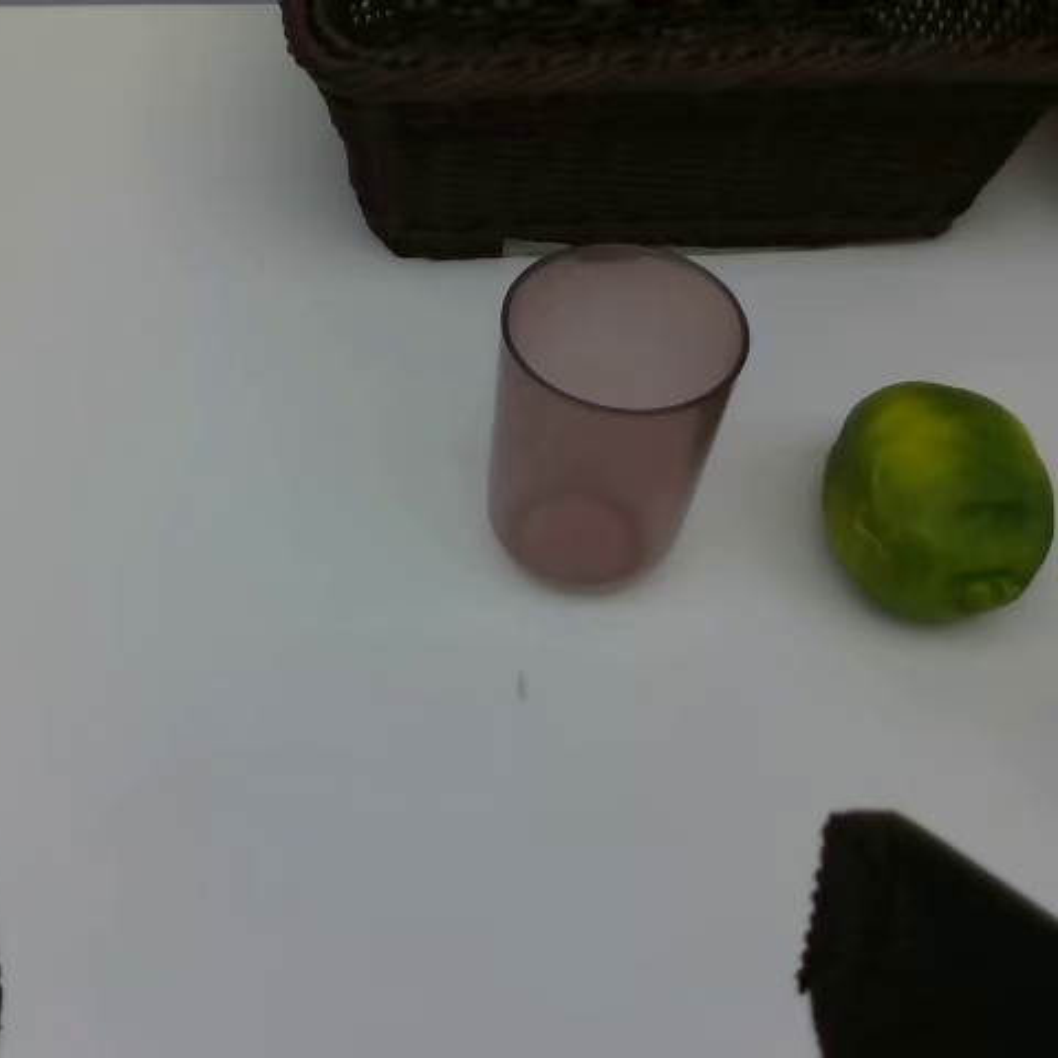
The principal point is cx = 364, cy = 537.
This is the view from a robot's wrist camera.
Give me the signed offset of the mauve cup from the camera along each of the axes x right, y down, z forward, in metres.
(0.077, -0.054, 0.394)

